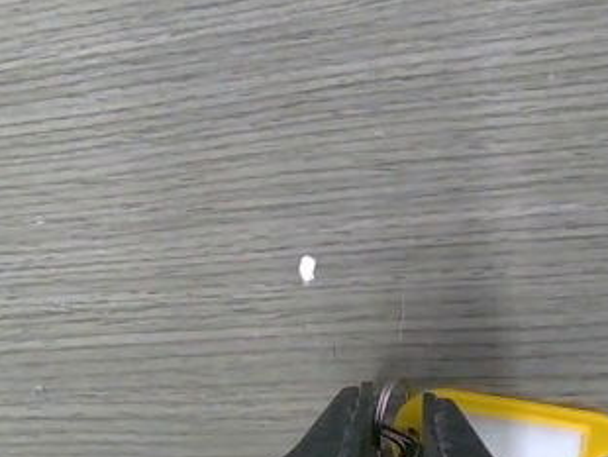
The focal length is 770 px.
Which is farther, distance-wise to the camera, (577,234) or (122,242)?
(122,242)

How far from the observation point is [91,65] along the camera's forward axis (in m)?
0.172

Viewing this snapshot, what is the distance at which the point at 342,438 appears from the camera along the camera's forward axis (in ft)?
0.375

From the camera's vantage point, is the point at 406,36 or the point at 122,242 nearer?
the point at 406,36

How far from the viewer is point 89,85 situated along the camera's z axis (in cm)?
17.2

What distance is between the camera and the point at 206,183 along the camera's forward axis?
0.537 feet

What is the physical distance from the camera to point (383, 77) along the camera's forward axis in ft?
0.495

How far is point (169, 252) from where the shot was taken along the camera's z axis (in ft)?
0.548

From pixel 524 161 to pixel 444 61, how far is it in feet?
0.079

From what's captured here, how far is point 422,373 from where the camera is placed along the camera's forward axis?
0.149 m

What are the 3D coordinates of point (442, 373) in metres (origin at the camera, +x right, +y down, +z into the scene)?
(0.027, 0.029, 0.148)

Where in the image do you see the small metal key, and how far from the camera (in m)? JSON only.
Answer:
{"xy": [393, 454], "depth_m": 0.144}

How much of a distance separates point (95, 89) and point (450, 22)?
0.075 metres

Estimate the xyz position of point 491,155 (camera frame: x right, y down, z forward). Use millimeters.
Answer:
(35, -14, 144)

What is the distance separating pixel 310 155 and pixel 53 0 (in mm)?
64

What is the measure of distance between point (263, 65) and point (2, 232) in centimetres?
7.0

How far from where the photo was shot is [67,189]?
0.174 m
